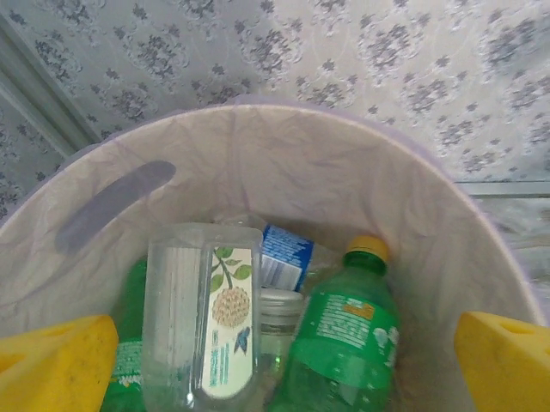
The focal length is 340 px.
Q: Tell me whether the yellow cap is left or right of the end effector. Tell me briefly.
A: Right, that's it.
Q: What lateral offset separates the pale pink bin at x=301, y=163 from the gripper's fingertips? Use centimeters. Tell me briefly.
A: Best guess: 1.2 centimeters right.
Q: Tell me how much farther the gripper must advance to line up with the blue-labelled bottle. Use centimeters. Tell me briefly.
A: 14.1 centimeters along the approach axis.
Q: How far forward, along the gripper's axis, is the yellow cap from the tips of the jaws? Use centimeters. Tell me briefly.
A: 13.8 centimeters or so.
